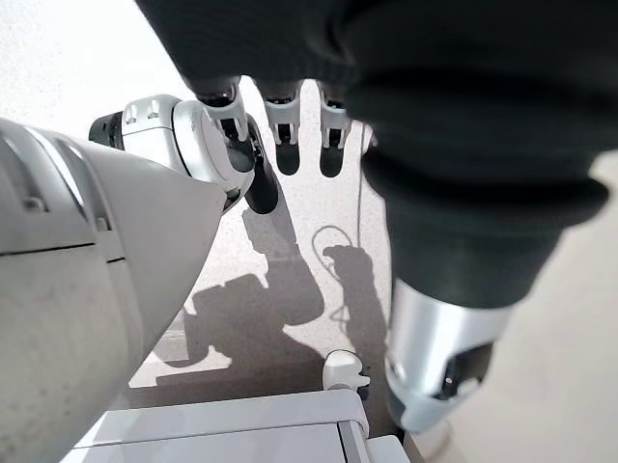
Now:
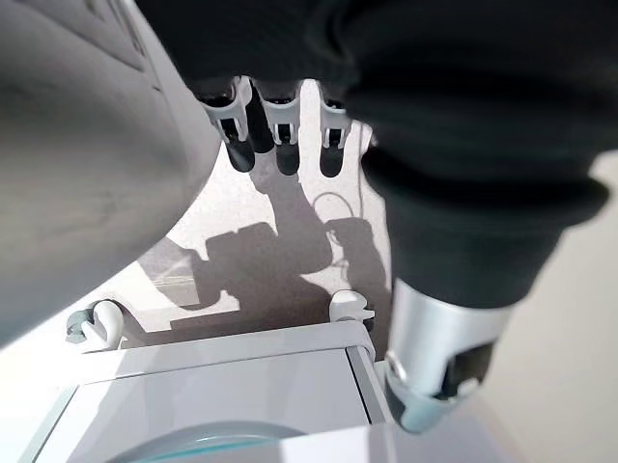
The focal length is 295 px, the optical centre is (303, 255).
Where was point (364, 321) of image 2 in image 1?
[358, 389]
